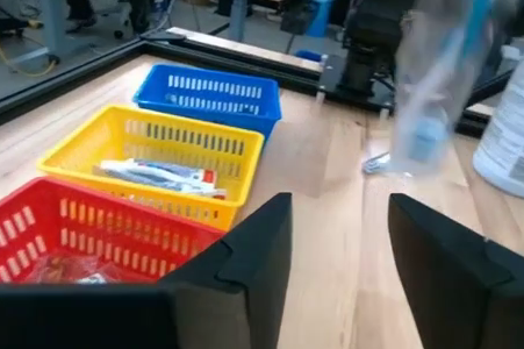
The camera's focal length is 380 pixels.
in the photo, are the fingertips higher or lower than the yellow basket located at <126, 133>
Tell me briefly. In the photo, the fingertips appear lower than the yellow basket located at <126, 133>.
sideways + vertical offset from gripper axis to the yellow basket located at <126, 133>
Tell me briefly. The gripper should go 193mm to the left and 58mm down.
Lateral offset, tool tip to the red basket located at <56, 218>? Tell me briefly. About 189mm to the left.
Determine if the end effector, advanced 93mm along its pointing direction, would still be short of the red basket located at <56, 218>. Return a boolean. True
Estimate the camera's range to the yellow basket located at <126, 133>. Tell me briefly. Maybe 372mm.
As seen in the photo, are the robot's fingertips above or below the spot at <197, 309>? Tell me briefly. In the photo, the robot's fingertips are above the spot at <197, 309>.
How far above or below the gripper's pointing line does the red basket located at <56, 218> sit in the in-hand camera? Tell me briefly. Looks like 81mm down.
